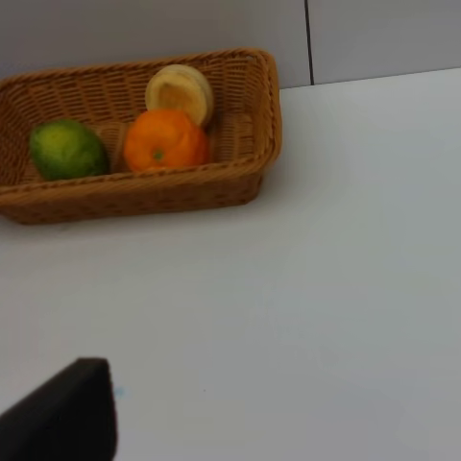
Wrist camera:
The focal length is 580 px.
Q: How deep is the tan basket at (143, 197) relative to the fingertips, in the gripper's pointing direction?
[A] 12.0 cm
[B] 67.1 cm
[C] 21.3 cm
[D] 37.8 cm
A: D
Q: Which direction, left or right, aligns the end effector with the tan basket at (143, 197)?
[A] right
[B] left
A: B
